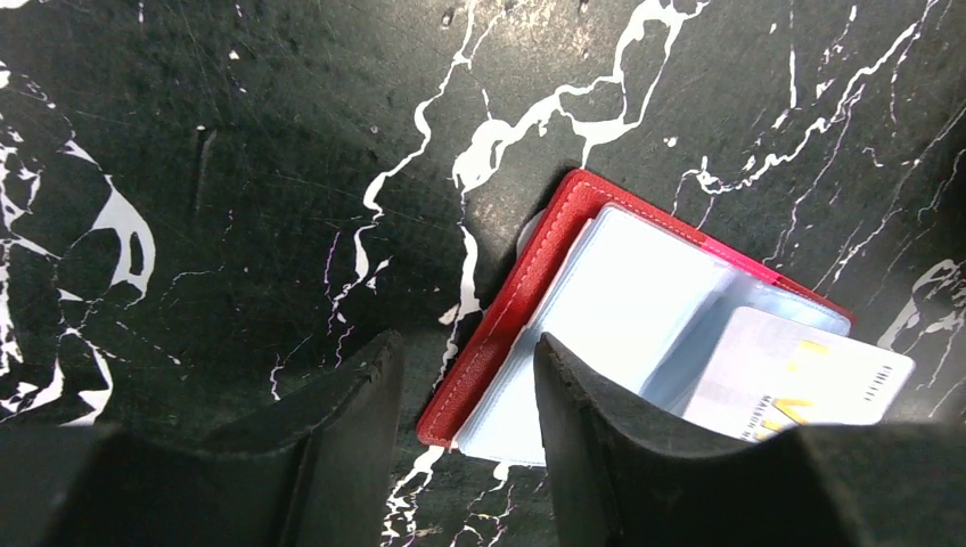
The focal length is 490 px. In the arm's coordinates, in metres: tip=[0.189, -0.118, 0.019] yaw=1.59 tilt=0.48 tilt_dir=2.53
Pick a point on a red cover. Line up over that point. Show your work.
Red cover: at (584, 193)
Where the gripper would land: (461, 326)
Error right in the image: about 0.036 m
Error up in the image: about 0.041 m
Image right, in the arm's axes = (cos(yaw), sin(yaw)) = (cos(1.59), sin(1.59)) = (-0.019, 1.000)
Image up, in the arm's axes = (-sin(yaw), cos(yaw)) = (-1.000, -0.019)
Move = error right * image right + error up * image up = 0.036 * (-0.019, 1.000) + 0.041 * (-1.000, -0.019) = (-0.042, 0.035) m
Target = tip + move = (0.189, -0.118) + (-0.042, 0.035) = (0.147, -0.083) m
Length of the move = sqrt((-0.042)^2 + 0.035^2) = 0.055 m
Lined up to begin with (within 0.02 m)? 0.055 >= 0.02, so no
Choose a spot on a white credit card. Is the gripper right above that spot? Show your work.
White credit card: at (793, 375)
Where the gripper would land: (461, 326)
Error right in the image: about 0.102 m
Error up in the image: about -0.016 m
Image right, in the arm's axes = (cos(yaw), sin(yaw)) = (cos(1.59), sin(1.59)) = (-0.019, 1.000)
Image up, in the arm's axes = (-sin(yaw), cos(yaw)) = (-1.000, -0.019)
Move = error right * image right + error up * image up = 0.102 * (-0.019, 1.000) + (-0.016) * (-1.000, -0.019) = (0.014, 0.102) m
Target = tip + move = (0.189, -0.118) + (0.014, 0.102) = (0.203, -0.016) m
Length of the move = sqrt(0.014^2 + 0.102^2) = 0.103 m
Lined up (within 0.02 m)? 0.103 >= 0.02, so no
